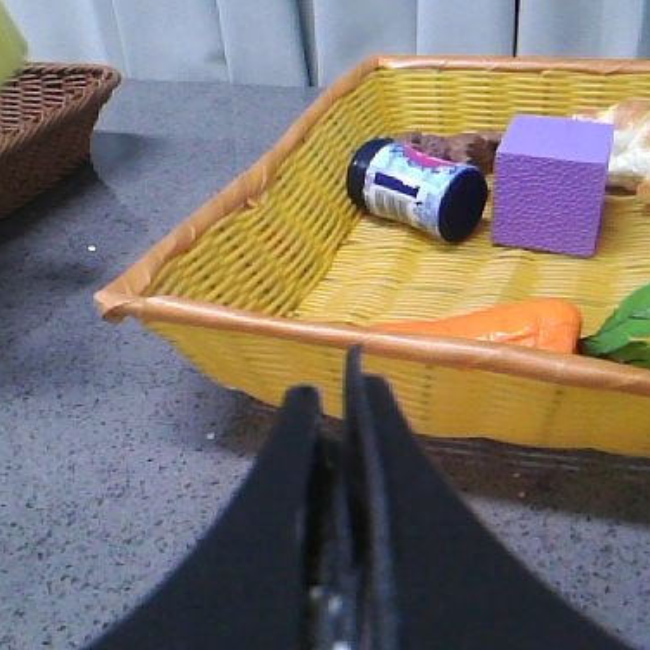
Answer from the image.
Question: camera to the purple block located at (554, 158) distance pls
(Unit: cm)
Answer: 46.6 cm

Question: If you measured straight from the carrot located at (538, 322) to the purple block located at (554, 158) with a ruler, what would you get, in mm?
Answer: 141 mm

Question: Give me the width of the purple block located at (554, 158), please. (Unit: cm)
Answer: 5.9 cm

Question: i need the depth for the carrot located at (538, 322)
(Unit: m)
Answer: 0.352 m

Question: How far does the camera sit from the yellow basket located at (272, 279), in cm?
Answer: 44.9 cm

